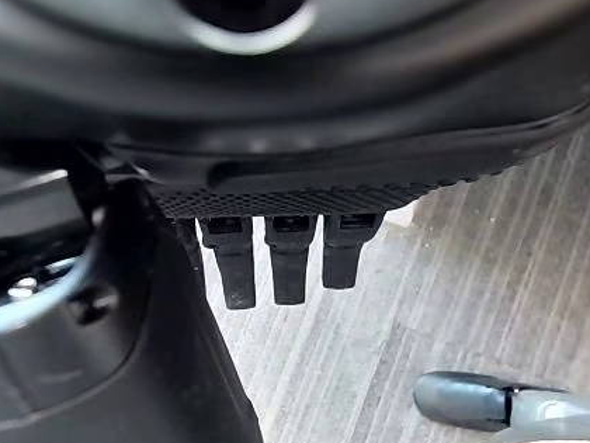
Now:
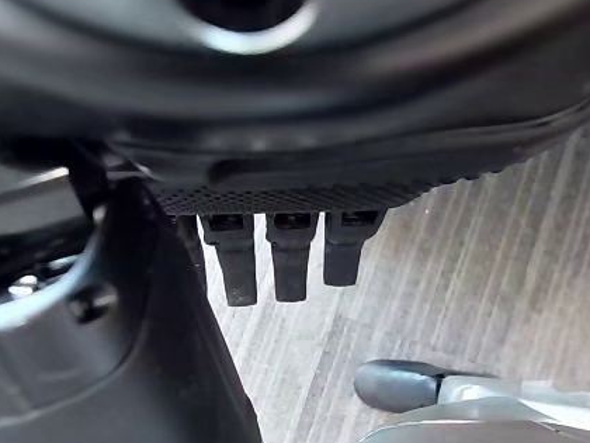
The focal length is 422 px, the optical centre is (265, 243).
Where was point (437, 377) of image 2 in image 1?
[505, 390]
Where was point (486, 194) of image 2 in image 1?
[556, 204]
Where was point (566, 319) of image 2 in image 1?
out of view
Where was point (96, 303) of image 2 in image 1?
on the gripper
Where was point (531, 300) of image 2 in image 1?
out of view
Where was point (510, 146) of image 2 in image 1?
on the gripper
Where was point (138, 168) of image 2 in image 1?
on the gripper
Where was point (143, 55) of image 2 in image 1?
on the gripper
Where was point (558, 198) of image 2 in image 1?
out of view
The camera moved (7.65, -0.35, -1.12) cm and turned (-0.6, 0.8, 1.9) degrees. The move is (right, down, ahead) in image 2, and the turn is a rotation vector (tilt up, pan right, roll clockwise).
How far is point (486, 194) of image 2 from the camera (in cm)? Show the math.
Same point in image 1: (556, 204)
Lens distortion: small
Without the rotation = (556, 204) rotated by (0.6, -0.8, -1.9) degrees = (546, 190)
Disparity in x = 546 − 486 = 60 px
Pixels from centre = 546 − 265 = 281 px
Depth = (focal length × move right − pixels from centre × move ahead) ÷ disparity = (422 × 7.65 − 281 × (-1.12)) ÷ 60 = (3228.3 − (-314.72)) ÷ 60 = 3543.02 ÷ 60 = 59.1 cm
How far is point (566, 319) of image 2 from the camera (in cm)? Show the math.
Same point in image 1: out of view, so can't triangulate
Estimated depth ≈ 55.0 cm
